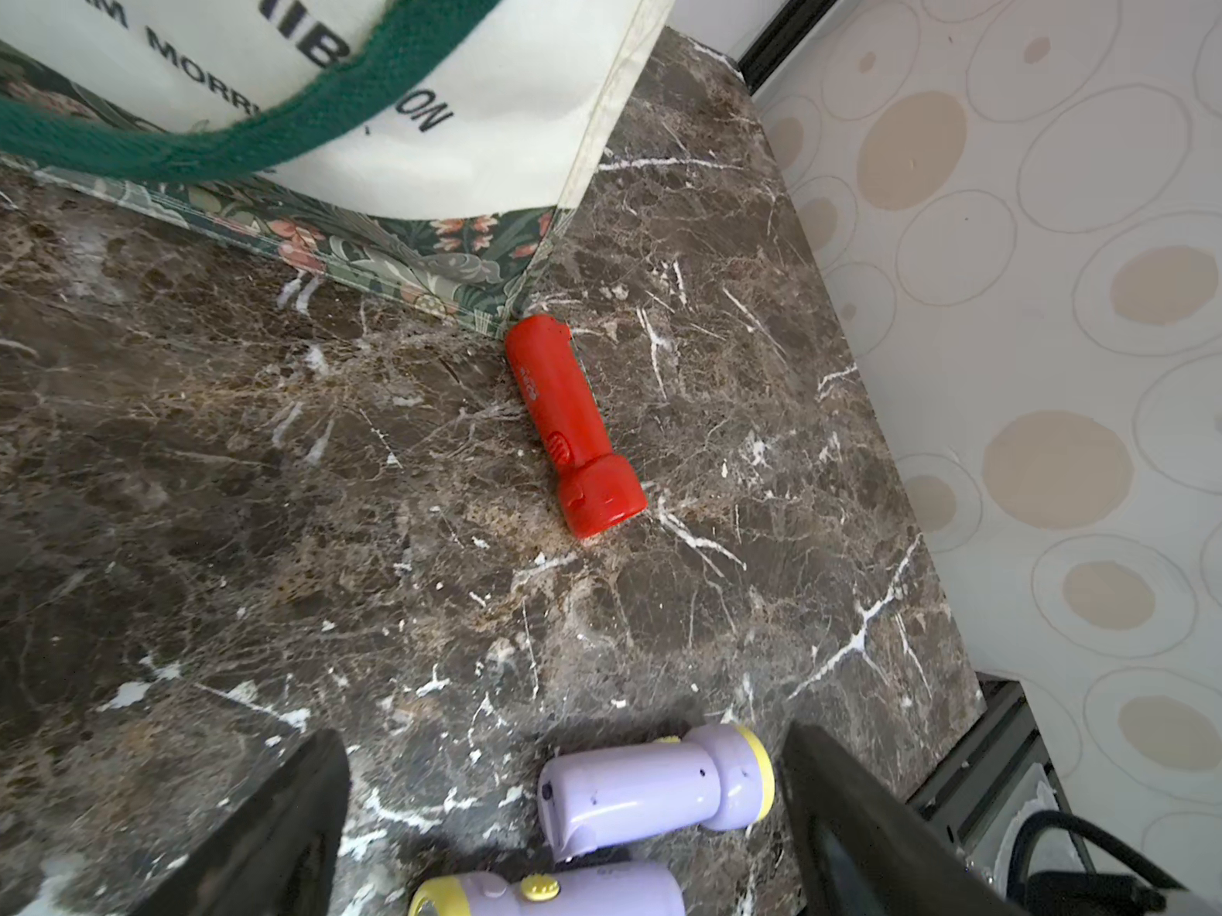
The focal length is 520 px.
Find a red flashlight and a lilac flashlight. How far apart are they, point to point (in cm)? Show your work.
Red flashlight: pixel (598, 491), depth ≈ 27.4 cm
Lilac flashlight: pixel (614, 794), depth ≈ 23.3 cm
Gap in the image plane ≈ 12.5 cm
Depth gap = 27.4 - 23.3 = 4.1 cm
Total distance = √(gap in the image plane² + depth gap²) = √(12.5² + 4.1²) = 13.2 cm
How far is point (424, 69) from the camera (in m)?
0.133
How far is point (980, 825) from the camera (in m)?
0.420
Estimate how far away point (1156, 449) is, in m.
0.436
